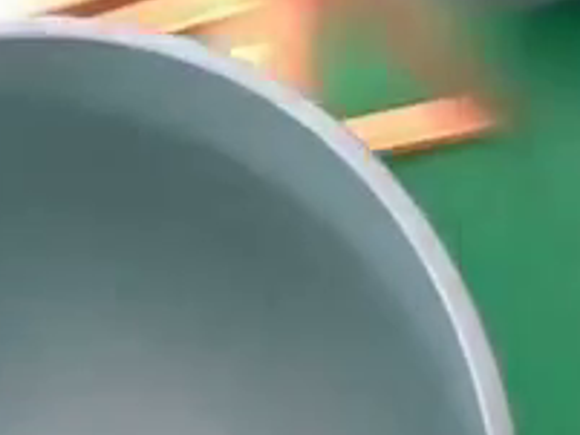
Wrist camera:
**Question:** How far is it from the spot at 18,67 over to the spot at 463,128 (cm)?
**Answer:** about 31.1 centimetres

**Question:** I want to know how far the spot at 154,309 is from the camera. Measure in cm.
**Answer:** about 15.6 centimetres

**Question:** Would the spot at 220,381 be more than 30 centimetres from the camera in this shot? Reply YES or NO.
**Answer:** NO

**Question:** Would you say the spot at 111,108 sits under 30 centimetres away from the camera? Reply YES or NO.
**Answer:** YES

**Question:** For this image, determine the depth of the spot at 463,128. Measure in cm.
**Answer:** about 42.9 centimetres

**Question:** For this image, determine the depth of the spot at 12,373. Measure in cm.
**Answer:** about 16.2 centimetres

